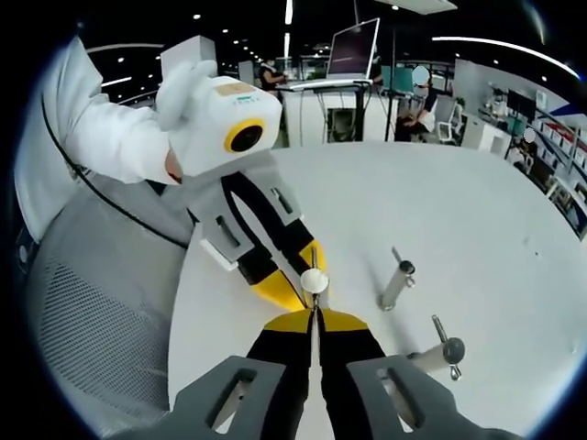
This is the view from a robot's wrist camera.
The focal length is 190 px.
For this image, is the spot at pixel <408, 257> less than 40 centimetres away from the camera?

yes

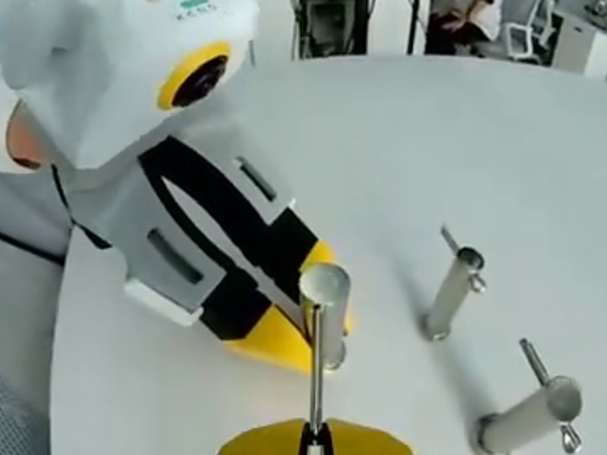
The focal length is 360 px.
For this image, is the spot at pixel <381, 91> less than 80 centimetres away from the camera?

yes

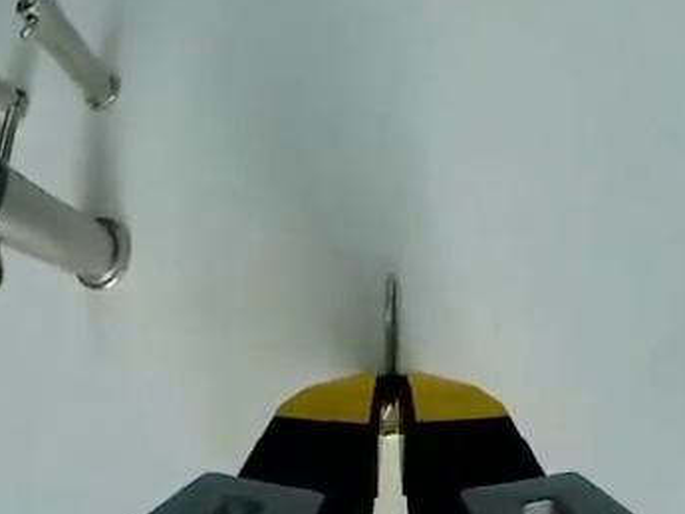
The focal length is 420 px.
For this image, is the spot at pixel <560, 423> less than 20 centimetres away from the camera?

yes

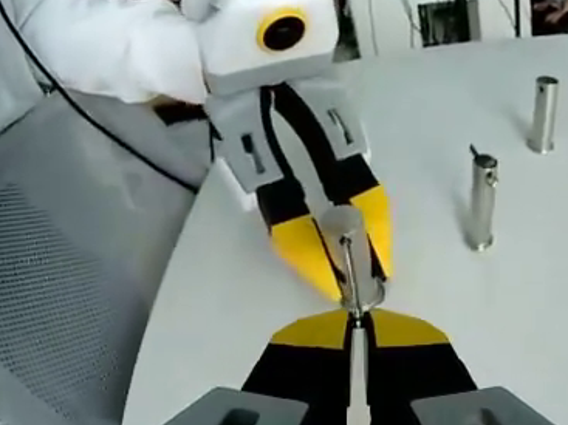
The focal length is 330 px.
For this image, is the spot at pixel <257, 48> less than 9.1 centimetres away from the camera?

no

